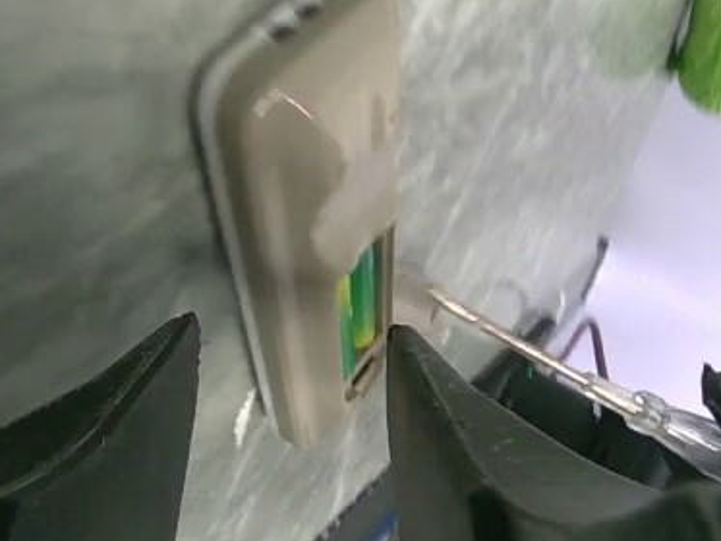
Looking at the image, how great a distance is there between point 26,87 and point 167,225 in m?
0.046

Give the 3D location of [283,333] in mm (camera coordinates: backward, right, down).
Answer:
(-167, -17, 14)

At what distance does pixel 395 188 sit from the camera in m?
0.175

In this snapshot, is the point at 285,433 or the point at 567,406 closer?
the point at 285,433

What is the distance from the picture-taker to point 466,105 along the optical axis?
25.6 centimetres

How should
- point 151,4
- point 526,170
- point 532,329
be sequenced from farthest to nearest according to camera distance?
point 532,329
point 526,170
point 151,4

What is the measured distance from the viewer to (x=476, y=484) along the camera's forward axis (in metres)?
0.075

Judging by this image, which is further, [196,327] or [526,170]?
[526,170]

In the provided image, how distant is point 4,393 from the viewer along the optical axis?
12.4 cm

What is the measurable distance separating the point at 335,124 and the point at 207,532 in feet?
0.474

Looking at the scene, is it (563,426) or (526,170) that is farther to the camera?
(563,426)

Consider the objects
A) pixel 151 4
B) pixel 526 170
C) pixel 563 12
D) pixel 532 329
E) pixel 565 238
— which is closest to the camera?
pixel 151 4

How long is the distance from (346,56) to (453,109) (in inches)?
4.52

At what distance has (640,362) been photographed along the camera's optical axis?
0.817 metres

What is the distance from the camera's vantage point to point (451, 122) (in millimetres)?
249

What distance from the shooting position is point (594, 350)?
2.761ft

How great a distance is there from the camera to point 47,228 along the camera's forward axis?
116mm

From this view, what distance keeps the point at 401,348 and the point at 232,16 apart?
65 mm

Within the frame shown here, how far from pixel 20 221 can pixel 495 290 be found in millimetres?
344

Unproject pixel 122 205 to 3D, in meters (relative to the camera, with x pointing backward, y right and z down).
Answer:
(-0.129, -0.041, -0.011)

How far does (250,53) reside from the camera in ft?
0.430

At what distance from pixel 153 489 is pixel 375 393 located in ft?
0.683

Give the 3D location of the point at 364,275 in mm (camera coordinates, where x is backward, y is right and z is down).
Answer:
(-181, 1, 1)
